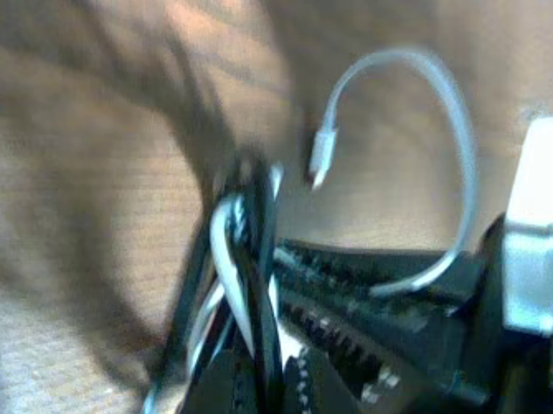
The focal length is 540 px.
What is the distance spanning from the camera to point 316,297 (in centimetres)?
17.6

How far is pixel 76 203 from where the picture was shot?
5.59 inches

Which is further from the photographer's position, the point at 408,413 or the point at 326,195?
the point at 326,195

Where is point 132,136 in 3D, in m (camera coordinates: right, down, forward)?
(-0.040, -0.020, 0.150)

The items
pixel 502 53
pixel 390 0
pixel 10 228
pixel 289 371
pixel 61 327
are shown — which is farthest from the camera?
pixel 502 53

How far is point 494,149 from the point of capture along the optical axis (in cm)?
43.2

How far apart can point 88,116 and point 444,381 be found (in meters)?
0.119

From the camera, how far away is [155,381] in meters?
0.187

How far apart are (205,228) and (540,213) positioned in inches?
4.27

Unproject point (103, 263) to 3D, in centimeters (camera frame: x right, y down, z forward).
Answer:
(-5.0, 1.6, 15.5)

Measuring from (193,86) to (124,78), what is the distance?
0.026 m

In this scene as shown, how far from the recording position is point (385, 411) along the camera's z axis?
17.6 centimetres

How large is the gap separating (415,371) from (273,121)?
0.325 ft

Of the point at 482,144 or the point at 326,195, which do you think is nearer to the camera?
the point at 326,195

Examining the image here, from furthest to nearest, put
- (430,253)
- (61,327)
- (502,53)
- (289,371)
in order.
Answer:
(502,53), (430,253), (61,327), (289,371)

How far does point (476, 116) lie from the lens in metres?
0.374

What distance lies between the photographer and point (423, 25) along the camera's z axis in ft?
0.897

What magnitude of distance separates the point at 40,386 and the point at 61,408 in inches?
0.49

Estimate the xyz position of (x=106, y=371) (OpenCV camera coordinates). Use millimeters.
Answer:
(-53, 51, 168)

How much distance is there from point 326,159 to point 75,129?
4.75 inches

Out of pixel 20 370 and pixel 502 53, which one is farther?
pixel 502 53

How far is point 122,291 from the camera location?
16.4cm

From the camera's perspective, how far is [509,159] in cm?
47.7
